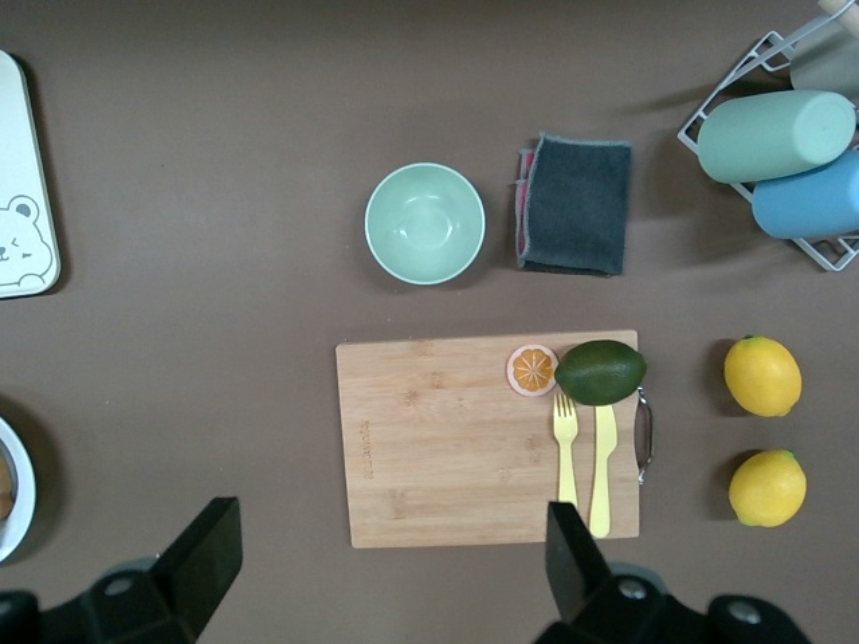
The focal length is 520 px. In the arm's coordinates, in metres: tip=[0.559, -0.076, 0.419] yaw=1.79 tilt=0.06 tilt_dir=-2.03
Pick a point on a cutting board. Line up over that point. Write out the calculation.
Cutting board: pixel (451, 455)
Spot straight below the gripper: (437, 350)
Error right in the picture ≈ 0.015 m
Error up in the picture ≈ -0.119 m
Picture right, in the arm's axes = (cos(yaw), sin(yaw)) = (cos(1.79), sin(1.79)) = (-0.217, 0.976)
Picture up, in the arm's axes = (-sin(yaw), cos(yaw)) = (-0.976, -0.217)
Move = error right * picture right + error up * picture up = 0.015 * (-0.217, 0.976) + (-0.119) * (-0.976, -0.217) = (0.113, 0.040) m
Goal = tip + move = (0.559, -0.076) + (0.113, 0.040) = (0.672, -0.036) m
Length of the move = sqrt(0.113^2 + 0.040^2) = 0.120 m
Lined up to begin with (within 0.02 m)? 0.120 >= 0.02, so no
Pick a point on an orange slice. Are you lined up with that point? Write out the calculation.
Orange slice: pixel (532, 362)
Spot straight below the gripper: (437, 350)
Error right in the picture ≈ 0.102 m
Error up in the picture ≈ -0.014 m
Picture right, in the arm's axes = (cos(yaw), sin(yaw)) = (cos(1.79), sin(1.79)) = (-0.217, 0.976)
Picture up, in the arm's axes = (-sin(yaw), cos(yaw)) = (-0.976, -0.217)
Move = error right * picture right + error up * picture up = 0.102 * (-0.217, 0.976) + (-0.014) * (-0.976, -0.217) = (-0.008, 0.103) m
Goal = tip + move = (0.559, -0.076) + (-0.008, 0.103) = (0.551, 0.027) m
Length of the move = sqrt((-0.008)^2 + 0.103^2) = 0.103 m
Lined up (within 0.02 m)? 0.103 >= 0.02, so no
